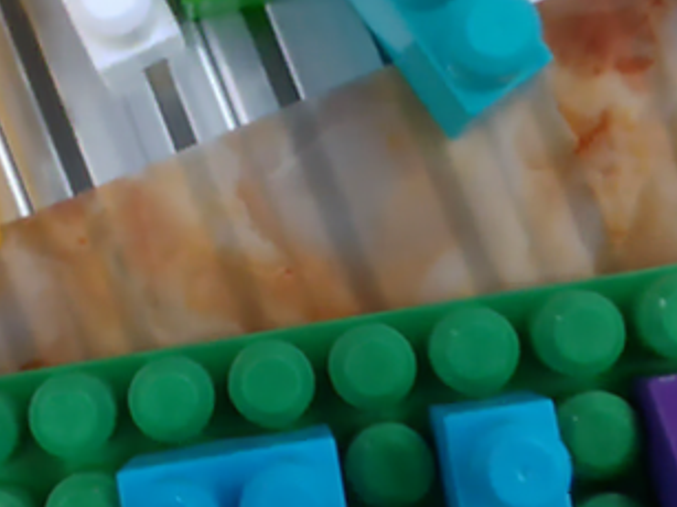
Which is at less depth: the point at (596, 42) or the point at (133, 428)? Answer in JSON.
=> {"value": "point at (133, 428)"}
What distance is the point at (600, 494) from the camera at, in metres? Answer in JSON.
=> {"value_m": 0.313}
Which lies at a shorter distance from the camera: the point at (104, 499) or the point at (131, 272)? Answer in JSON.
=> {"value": "point at (104, 499)"}
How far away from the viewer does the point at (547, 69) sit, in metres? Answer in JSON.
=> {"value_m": 0.362}
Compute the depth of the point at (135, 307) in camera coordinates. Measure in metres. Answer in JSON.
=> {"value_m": 0.347}
